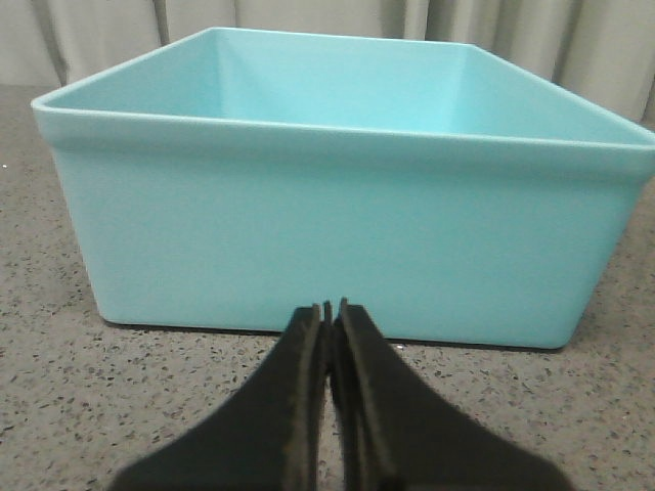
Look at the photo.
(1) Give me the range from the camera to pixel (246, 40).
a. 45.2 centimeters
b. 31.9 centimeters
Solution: a. 45.2 centimeters
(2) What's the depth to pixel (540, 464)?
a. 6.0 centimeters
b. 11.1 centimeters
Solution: a. 6.0 centimeters
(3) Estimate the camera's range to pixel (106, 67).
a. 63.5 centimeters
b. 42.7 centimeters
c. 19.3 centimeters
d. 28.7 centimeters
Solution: a. 63.5 centimeters
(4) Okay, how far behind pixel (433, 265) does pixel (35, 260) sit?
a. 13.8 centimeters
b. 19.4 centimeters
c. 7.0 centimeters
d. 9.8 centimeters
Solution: c. 7.0 centimeters
